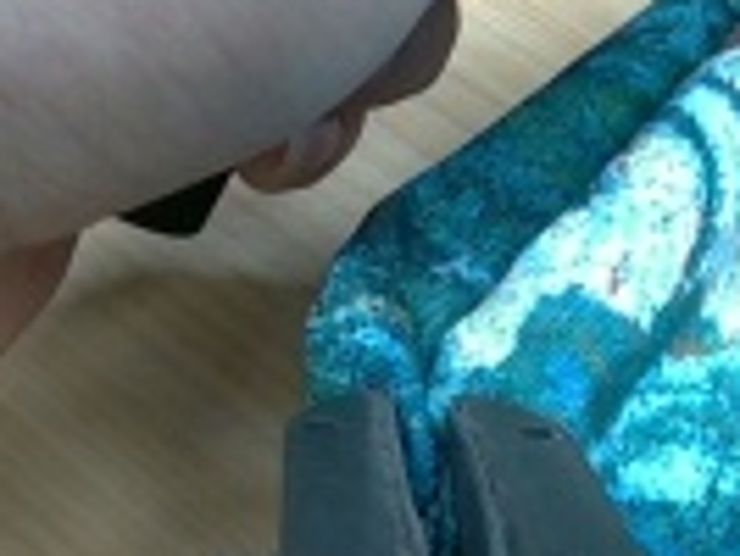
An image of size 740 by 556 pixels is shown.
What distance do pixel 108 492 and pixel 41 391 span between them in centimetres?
2.0

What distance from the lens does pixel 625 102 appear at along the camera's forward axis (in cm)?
16.5

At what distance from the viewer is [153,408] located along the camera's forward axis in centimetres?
16.6

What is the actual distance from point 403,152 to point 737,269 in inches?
3.02

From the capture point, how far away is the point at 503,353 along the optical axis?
0.120 metres

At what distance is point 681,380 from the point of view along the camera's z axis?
0.130 metres

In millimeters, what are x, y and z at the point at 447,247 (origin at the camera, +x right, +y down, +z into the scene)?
(9, -3, 140)

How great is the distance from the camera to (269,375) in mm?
171

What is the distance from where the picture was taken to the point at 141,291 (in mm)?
181

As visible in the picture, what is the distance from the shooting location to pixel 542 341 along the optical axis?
0.398ft

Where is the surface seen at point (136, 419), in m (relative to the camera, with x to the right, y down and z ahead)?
(-0.032, 0.020, 0.164)

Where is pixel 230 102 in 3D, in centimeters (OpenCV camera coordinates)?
(-1.0, -1.2, 8.9)

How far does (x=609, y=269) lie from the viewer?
5.02 inches

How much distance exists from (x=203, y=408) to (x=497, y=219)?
0.050m

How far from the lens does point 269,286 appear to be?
183mm
